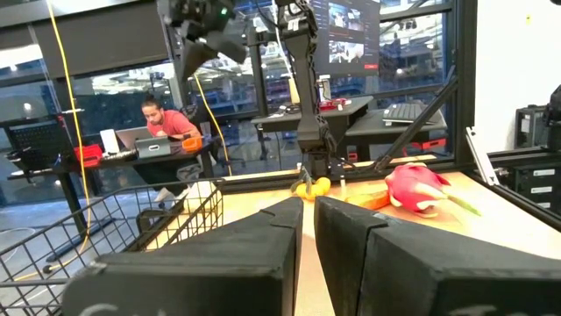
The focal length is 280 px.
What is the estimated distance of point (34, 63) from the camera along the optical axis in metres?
3.086

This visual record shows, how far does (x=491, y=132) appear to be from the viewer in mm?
2779

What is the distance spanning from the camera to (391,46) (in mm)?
3326

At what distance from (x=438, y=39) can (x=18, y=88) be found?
482.6cm

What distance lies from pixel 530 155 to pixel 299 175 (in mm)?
588

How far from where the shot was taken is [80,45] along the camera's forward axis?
3.108 m

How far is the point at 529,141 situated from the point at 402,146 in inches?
113.06

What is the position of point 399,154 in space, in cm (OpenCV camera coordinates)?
(30.7, -1.8, 74.9)

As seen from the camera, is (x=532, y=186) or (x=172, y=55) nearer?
(x=532, y=186)

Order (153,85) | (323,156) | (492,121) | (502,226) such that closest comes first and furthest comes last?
1. (502,226)
2. (323,156)
3. (492,121)
4. (153,85)

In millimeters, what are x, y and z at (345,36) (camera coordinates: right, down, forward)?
(263, -522, 1188)

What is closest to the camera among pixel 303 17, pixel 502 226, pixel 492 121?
pixel 502 226

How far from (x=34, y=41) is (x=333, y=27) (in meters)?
3.545

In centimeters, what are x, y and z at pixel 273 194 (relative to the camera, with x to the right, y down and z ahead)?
(-2.7, 9.7, 82.2)

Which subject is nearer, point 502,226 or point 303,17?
point 502,226

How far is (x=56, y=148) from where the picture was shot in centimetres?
245.6

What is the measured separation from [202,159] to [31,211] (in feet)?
9.639

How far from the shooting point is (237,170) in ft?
11.771

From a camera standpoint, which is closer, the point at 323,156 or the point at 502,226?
the point at 502,226

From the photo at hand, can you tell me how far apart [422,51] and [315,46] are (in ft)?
10.565

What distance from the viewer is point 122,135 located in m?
2.718

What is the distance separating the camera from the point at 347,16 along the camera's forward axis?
117.0 centimetres

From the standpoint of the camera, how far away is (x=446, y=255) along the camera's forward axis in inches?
1.89
